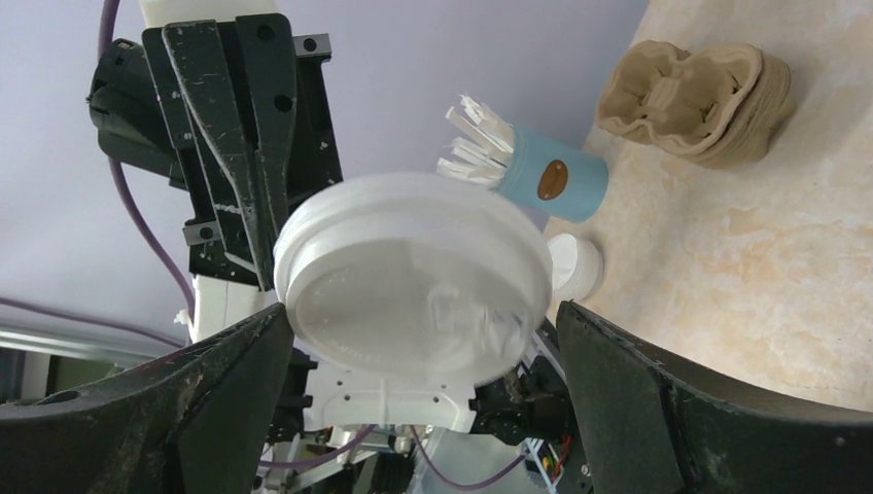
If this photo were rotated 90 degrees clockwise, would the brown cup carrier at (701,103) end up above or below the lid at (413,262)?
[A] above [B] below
[B] below
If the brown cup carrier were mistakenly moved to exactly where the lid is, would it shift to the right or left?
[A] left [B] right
[A] left
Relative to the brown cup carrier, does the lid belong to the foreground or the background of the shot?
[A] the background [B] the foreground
[B] the foreground
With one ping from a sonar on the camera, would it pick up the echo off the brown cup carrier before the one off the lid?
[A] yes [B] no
[B] no
